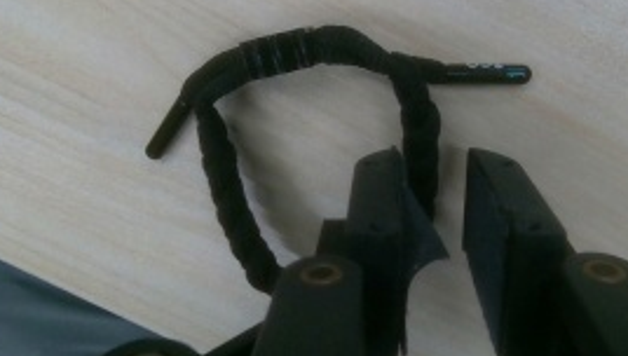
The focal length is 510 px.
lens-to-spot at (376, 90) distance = 11.4 cm
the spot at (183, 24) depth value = 12.1 cm
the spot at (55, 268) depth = 14.9 cm
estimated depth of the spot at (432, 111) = 10.1 cm
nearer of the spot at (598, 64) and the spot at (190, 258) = The spot at (598, 64)
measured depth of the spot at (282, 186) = 12.9 cm
